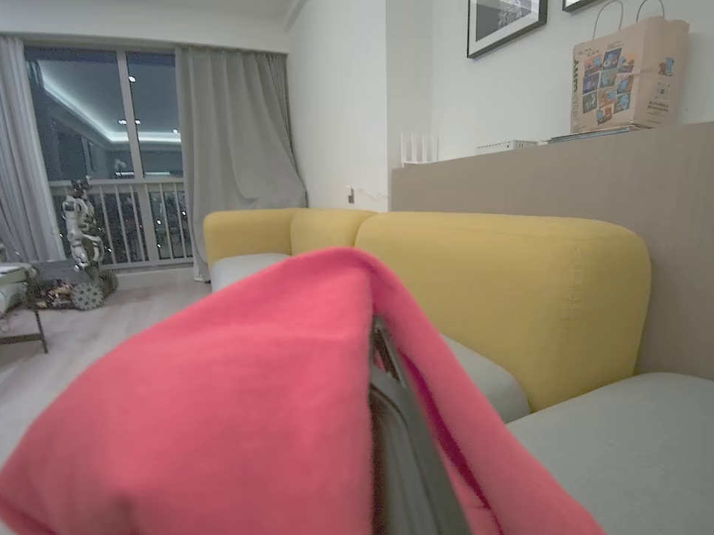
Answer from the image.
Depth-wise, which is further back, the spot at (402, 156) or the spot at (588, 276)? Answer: The spot at (402, 156).
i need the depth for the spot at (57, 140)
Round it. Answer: About 3.0 meters.
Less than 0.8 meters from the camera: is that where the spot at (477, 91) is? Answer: No.
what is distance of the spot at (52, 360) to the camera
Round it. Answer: About 1.8 meters.
